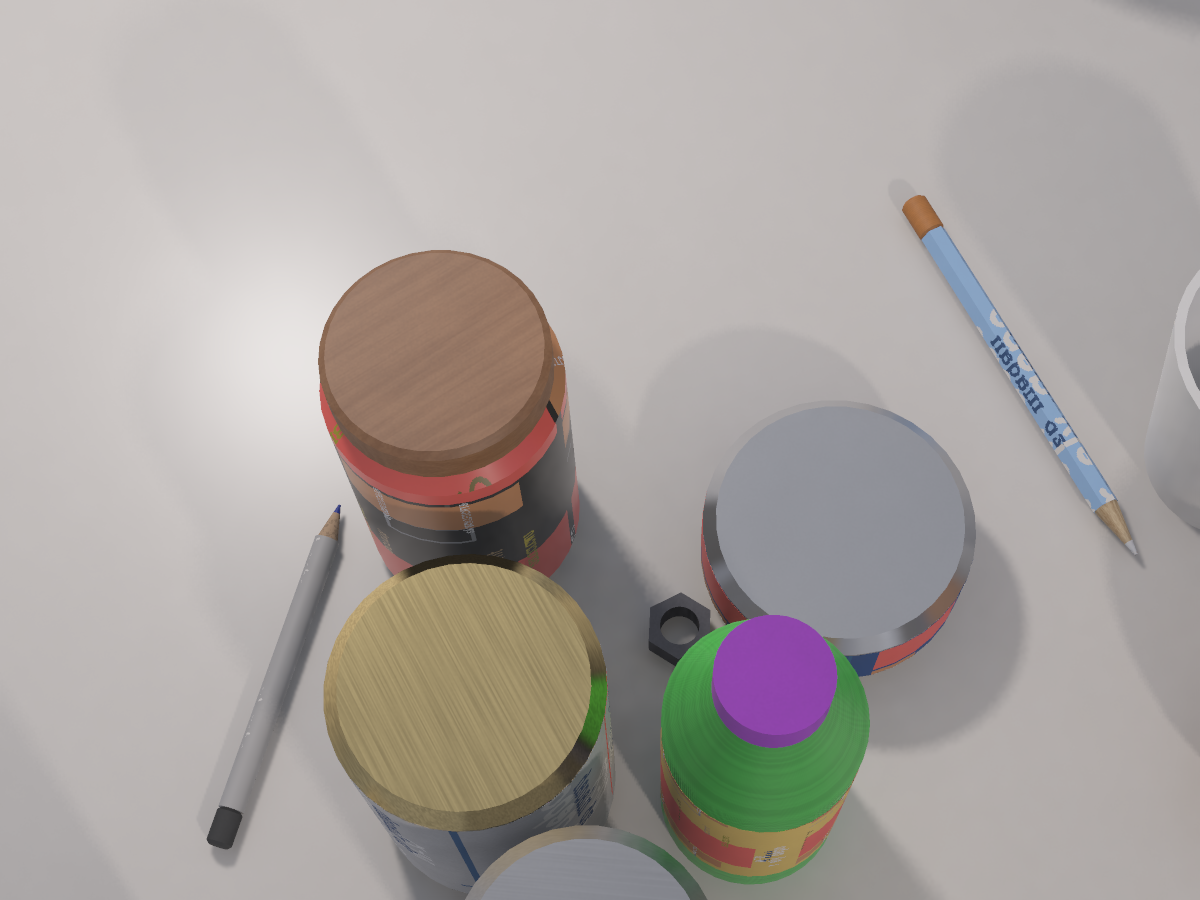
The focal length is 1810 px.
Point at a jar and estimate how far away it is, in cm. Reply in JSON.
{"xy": [451, 412], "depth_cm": 47.9}
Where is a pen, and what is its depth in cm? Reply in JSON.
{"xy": [275, 686], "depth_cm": 57.2}
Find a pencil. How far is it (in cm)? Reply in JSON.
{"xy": [1017, 367], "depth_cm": 60.8}
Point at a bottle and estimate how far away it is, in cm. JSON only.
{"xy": [759, 747], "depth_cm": 44.7}
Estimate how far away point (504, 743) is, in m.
0.46
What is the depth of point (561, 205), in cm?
64.7
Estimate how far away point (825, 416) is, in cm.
57.4
